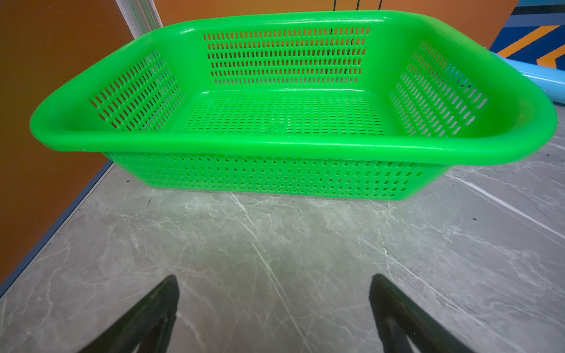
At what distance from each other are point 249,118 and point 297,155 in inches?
7.77

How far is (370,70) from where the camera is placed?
11.56 inches

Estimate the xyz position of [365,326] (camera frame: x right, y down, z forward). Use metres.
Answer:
(0.063, 0.099, 0.136)

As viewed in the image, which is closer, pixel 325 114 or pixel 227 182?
pixel 227 182

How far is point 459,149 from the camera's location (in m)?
0.100

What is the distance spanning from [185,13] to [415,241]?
475 mm

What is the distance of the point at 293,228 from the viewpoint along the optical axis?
18.5 cm

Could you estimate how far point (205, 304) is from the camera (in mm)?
151

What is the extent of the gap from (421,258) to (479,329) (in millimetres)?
47

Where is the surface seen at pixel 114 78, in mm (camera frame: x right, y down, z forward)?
(-175, -97, 215)

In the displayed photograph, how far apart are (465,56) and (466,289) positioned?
0.179m

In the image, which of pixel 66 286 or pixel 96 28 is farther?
pixel 96 28

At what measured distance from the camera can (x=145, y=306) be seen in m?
0.072

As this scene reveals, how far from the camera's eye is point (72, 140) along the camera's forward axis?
5.09 inches

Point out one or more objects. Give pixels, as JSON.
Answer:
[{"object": "empty green mesh basket", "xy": [275, 143]}]

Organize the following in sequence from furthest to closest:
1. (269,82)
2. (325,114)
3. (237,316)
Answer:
(269,82)
(325,114)
(237,316)

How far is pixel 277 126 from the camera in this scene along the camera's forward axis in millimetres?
274

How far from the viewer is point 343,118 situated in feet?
0.899
